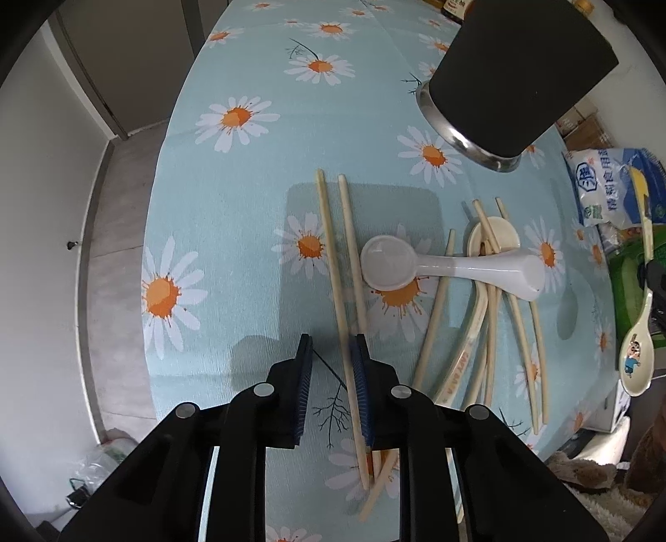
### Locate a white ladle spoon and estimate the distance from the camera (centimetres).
column 441, row 269, 14 centimetres

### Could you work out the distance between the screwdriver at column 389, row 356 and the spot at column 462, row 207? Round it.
This image doesn't seem to have a screwdriver in it.

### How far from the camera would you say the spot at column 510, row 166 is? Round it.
18 centimetres

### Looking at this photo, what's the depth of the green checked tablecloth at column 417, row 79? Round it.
This image doesn't seem to have a green checked tablecloth in it.

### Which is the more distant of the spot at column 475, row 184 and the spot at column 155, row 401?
the spot at column 475, row 184

